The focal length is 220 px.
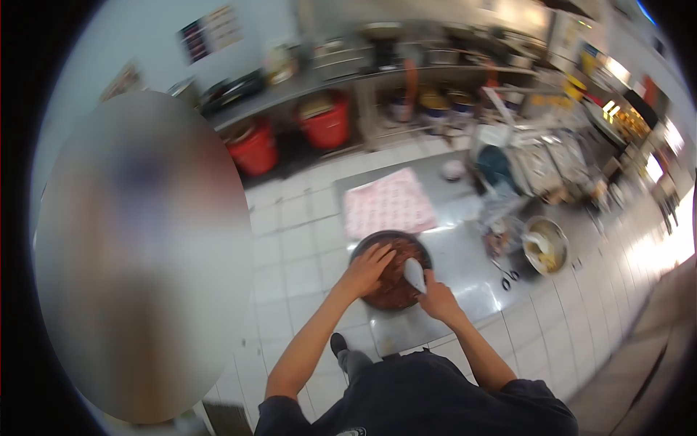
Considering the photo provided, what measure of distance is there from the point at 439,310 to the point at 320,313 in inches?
9.73

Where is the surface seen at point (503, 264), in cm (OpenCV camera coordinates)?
(46.3, 17.2, 68.6)

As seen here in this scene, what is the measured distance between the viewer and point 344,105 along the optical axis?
1725 millimetres

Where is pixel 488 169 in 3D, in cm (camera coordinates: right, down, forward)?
(45.4, -18.6, 78.1)

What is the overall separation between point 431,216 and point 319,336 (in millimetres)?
597

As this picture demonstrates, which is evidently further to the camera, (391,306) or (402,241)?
(402,241)

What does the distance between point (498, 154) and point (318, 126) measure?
1632 mm

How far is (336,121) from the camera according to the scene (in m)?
1.863

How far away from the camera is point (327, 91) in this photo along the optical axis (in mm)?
1650

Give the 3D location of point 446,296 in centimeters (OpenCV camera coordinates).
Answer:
(16.2, 17.8, 45.2)

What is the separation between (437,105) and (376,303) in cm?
218.3

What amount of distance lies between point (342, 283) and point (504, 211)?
587mm

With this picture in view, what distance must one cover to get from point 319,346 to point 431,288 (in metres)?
0.277

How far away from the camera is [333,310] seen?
0.423 metres

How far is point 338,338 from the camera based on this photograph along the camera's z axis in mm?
1329

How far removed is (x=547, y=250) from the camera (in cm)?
66.2

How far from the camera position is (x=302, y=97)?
1.839m

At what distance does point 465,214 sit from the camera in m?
0.838

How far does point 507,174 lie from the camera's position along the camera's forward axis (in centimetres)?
70.4
